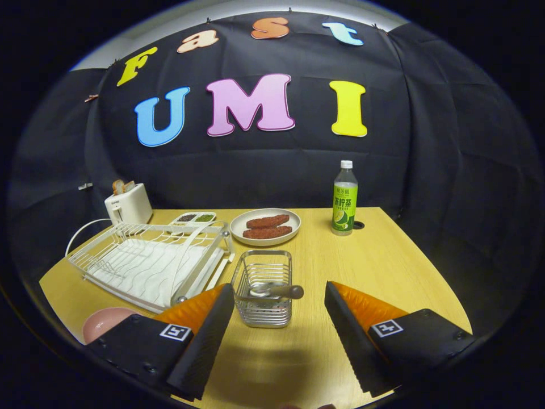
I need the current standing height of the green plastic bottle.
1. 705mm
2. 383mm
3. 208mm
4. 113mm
3
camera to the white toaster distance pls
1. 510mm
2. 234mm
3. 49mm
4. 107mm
1
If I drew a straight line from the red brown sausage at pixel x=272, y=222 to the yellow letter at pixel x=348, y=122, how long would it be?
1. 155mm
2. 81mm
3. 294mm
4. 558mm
4
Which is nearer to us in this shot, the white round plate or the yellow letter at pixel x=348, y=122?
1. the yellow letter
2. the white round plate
2
